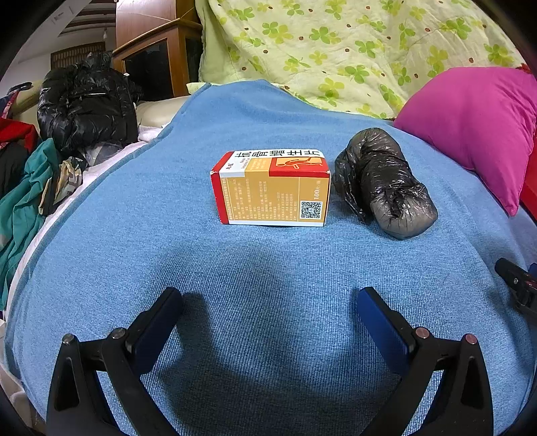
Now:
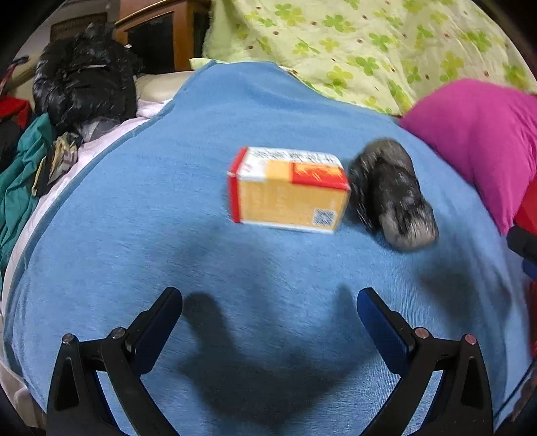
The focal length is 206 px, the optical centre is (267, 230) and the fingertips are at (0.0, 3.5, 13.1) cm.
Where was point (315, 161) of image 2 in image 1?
[296, 154]
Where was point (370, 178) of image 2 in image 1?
[357, 168]
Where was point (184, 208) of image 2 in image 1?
[176, 214]
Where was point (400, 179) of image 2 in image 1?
[388, 164]
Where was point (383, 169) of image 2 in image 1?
[369, 157]
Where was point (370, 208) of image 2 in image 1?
[360, 198]
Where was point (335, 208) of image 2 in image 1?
[321, 198]
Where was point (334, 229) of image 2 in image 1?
[323, 221]
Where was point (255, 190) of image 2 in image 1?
[237, 187]
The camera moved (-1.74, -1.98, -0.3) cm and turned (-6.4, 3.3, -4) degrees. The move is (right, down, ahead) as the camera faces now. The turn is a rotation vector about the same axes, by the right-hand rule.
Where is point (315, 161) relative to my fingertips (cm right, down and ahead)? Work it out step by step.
Match in image 1: (296, 154)
Lens distortion: small
With the camera's turn undone = (296, 154) rotated by (6.4, -3.3, 4) degrees = (291, 129)
Disparity in y = 129 − 161 = -32 px
Pixels from centre = 129 − 230 = -101 px
Depth = (focal length × move down − pixels from centre × move ahead) / disparity = (206 × (-1.98) − (-101) × (-0.3)) / (-32) = (-407.88 − 30.3) / (-32) = -438.18 / (-32) = 13.7 cm
Right of the camera ≈ 3.4 cm
Down from the camera ≈ -4.9 cm
Offset = (right, down, depth) − fingertips = (3.4, -4.9, 13.7) − (0.0, 3.5, 13.1) = (3.4, -8.4, 0.6) cm
Would the fingertips close on that exact spot? no
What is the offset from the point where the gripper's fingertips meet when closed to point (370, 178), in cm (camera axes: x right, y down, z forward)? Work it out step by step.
Match in image 1: (357, 168)
Lens distortion: large, but it has little effect on this depth
With the camera's turn undone = (357, 168) rotated by (6.4, -3.3, 4) degrees = (351, 150)
Disparity in y = 150 − 178 = -28 px
Pixels from centre = 150 − 230 = -80 px
Depth = (focal length × move down − pixels from centre × move ahead) / disparity = (206 × (-1.98) − (-80) × (-0.3)) / (-28) = (-407.88 − 24) / (-28) = -431.88 / (-28) = 15.4 cm
Right of the camera ≈ 8.6 cm
Down from the camera ≈ -4.4 cm
Offset = (right, down, depth) − fingertips = (8.6, -4.4, 15.4) − (0.0, 3.5, 13.1) = (8.6, -7.9, 2.3) cm
Would the fingertips close on that exact spot? no
